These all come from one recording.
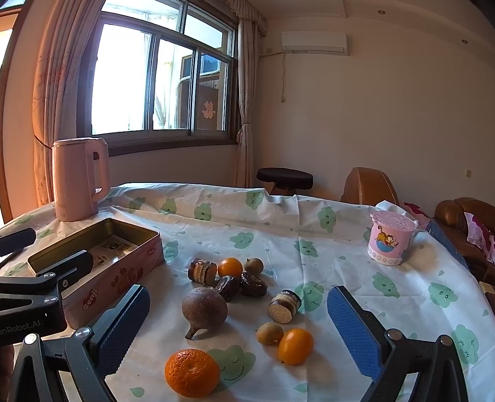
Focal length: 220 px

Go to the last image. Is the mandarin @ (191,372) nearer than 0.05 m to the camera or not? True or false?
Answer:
false
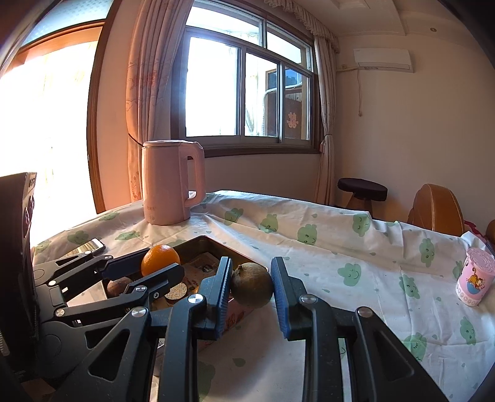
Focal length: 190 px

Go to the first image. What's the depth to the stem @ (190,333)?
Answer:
0.186 m
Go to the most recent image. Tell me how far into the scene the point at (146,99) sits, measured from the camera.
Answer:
0.786 m
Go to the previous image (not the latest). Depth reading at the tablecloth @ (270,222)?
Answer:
0.467 m
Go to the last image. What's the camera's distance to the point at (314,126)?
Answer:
2.085 m
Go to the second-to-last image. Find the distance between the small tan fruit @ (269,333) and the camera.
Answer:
0.184 m
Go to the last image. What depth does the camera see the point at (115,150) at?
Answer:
0.849 m
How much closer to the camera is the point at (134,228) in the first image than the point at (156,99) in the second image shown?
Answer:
0.486 m
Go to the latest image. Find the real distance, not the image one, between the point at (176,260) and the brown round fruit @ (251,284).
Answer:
0.086 m
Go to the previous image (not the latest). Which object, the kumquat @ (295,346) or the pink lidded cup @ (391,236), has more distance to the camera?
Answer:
the pink lidded cup
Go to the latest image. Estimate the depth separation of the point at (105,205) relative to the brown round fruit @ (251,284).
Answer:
0.807 m
